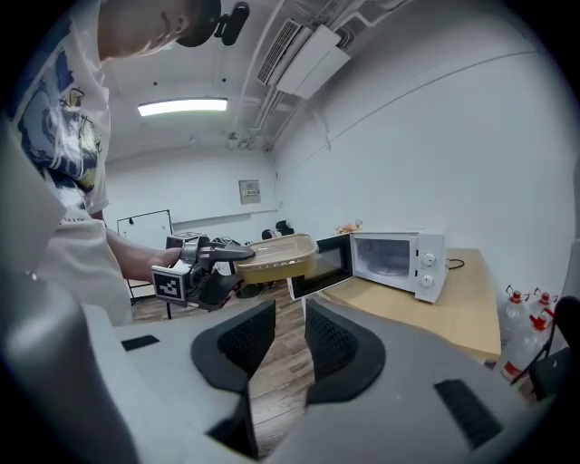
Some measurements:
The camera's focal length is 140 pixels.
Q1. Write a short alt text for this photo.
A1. A person uses a hand-held gripper to hold a shallow container near an open white microwave on a wooden table.

Q2. So how far away from us is the container seen at (276, 253) in this picture in feet?
A2. 0.8 ft

Q3. From this vantage point, how far off is the point at (385, 279) in feet?
A3. 1.7 ft

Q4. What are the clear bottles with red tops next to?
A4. The wooden table.

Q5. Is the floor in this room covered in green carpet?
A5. No, it looks like brown wood planks.

Q6. Is the point at (269, 221) more distant from the camera than 24 ft?
A6. no

Q7. Measured from the camera, is the microwave seen at (399, 263) farther than the point at (213, 121)?
A7. no

